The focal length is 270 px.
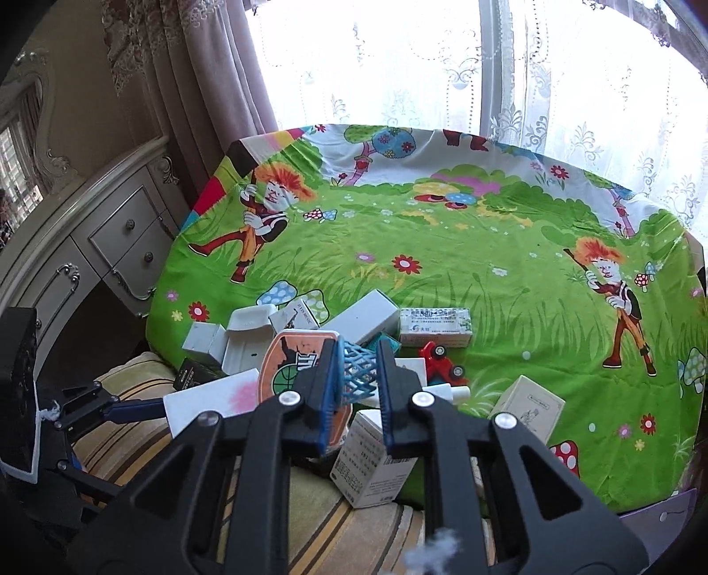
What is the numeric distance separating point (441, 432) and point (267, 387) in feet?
0.314

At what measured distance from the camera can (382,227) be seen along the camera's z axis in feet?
1.368

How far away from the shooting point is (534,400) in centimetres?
16.6

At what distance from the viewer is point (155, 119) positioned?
1.682 feet

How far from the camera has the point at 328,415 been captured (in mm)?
77

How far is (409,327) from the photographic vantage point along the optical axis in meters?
0.261

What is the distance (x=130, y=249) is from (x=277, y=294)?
1.681ft

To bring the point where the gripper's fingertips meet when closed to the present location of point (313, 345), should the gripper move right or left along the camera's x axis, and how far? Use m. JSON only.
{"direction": "left", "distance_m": 0.025}

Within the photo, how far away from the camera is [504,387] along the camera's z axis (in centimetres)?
22.4

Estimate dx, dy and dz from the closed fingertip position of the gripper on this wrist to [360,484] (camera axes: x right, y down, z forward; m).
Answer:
(0.000, 0.108, 0.018)

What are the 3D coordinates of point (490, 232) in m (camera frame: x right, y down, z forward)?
(0.205, -0.065, 0.383)

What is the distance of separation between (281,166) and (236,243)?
190mm

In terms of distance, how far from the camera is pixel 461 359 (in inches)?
9.97

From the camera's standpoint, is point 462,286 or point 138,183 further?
point 138,183

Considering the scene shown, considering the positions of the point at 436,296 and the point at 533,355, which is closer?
the point at 533,355

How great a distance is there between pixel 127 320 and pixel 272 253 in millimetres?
591

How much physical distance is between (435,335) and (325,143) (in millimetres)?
520

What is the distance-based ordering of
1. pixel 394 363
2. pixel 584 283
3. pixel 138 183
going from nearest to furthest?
1. pixel 394 363
2. pixel 584 283
3. pixel 138 183

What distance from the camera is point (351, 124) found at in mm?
609

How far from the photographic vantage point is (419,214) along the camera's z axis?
43.2 cm

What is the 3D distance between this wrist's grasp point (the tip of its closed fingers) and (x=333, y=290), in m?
0.211

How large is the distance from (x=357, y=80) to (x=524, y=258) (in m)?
0.581

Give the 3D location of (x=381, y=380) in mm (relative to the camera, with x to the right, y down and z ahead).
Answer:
(8, 37, 92)

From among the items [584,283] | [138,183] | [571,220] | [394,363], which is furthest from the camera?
[138,183]

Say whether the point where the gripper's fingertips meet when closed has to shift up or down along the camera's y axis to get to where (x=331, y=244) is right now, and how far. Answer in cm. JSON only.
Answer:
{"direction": "up", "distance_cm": 8.2}

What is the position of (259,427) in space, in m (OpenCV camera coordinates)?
(-0.027, 0.042, 0.063)

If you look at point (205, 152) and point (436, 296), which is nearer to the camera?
point (436, 296)
